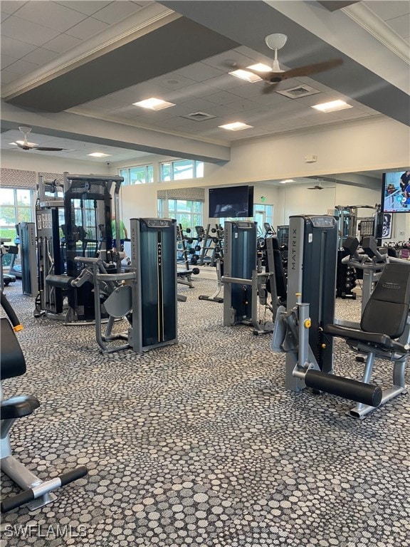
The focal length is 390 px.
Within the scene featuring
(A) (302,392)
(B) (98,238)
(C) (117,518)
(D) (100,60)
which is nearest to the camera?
(C) (117,518)

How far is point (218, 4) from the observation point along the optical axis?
9.54 ft

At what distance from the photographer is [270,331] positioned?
16.0ft

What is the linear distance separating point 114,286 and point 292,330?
222 cm

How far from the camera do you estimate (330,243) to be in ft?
10.7

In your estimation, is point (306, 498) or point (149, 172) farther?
point (149, 172)

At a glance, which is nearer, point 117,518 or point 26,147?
point 117,518

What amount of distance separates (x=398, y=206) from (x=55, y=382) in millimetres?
6346

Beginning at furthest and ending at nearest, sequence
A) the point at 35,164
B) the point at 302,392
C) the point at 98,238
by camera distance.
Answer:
the point at 35,164
the point at 98,238
the point at 302,392

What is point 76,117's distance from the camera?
22.6ft

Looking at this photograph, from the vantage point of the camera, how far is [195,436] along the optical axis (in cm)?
249

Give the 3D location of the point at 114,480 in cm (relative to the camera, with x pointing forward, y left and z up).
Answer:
(207, 48, -109)

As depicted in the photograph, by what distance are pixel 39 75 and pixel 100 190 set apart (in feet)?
5.60

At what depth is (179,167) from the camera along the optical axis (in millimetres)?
10875

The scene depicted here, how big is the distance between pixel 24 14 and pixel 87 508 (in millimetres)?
4365

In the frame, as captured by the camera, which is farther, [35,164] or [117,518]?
[35,164]

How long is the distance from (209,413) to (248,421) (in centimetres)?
29

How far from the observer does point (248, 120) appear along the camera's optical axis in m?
7.49

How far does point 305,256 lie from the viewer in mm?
3064

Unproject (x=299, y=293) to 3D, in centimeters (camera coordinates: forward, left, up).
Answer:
(299, -72, -16)

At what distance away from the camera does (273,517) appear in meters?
1.80

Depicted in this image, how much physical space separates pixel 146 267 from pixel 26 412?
247 centimetres

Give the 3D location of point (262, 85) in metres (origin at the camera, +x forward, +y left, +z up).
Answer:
(5.58, -0.82, 2.69)
